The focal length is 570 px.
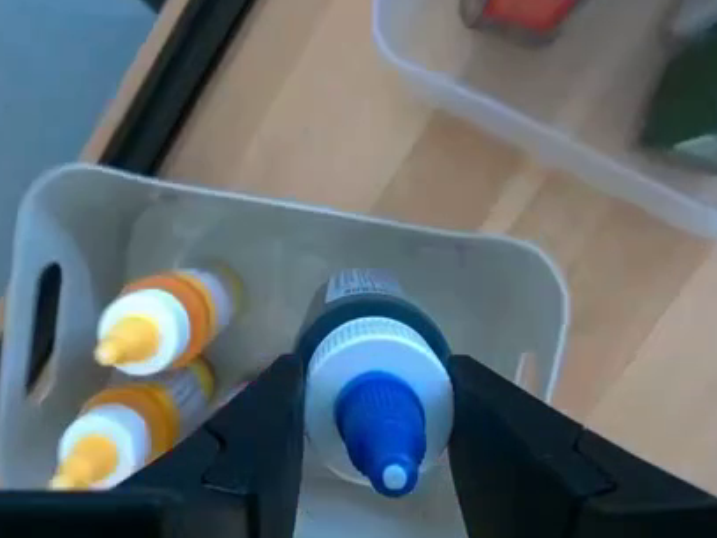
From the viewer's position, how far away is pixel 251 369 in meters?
0.28

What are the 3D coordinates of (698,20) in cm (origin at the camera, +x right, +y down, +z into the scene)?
(15.1, -11.1, 26.5)

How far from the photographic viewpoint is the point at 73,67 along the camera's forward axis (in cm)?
108.9

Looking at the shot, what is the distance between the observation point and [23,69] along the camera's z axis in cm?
109.3

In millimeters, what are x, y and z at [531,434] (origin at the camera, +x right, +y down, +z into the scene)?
(22, 21, 74)

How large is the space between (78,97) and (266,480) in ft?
4.00

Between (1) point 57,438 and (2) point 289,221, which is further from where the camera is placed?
(2) point 289,221

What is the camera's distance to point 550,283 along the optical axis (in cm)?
19.8

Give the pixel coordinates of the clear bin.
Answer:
(41,223)

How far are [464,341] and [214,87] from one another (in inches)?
6.72

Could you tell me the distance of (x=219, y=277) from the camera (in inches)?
9.75

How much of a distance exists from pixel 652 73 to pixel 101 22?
110.3 cm

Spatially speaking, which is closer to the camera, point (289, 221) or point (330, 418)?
point (330, 418)

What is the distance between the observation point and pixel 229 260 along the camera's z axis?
275mm

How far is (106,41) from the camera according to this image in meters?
1.08

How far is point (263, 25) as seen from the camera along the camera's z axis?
0.27 m

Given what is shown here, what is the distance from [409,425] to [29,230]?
0.17m

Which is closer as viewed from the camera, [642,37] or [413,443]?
[413,443]

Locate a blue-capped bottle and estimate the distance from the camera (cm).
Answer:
(367, 381), 9.5 cm
